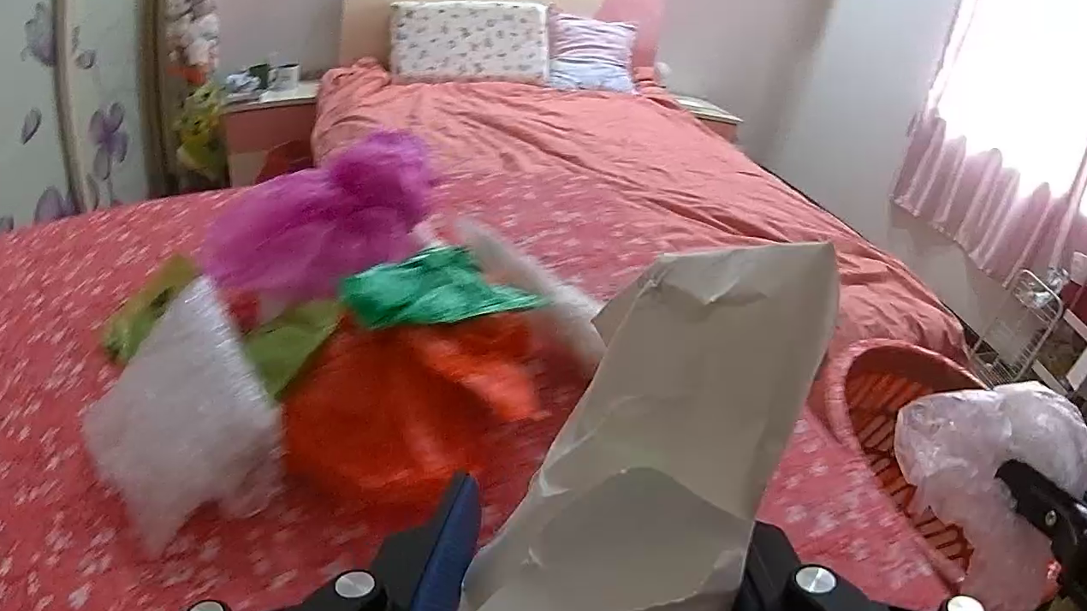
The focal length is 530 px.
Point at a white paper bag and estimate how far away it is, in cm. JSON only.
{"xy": [600, 597], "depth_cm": 8.1}
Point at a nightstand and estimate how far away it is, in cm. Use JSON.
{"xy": [277, 118], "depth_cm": 161.1}
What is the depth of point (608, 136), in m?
1.627
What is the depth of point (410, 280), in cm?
22.7
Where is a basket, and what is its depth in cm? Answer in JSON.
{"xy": [876, 376], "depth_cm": 44.4}
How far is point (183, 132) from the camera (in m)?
1.586
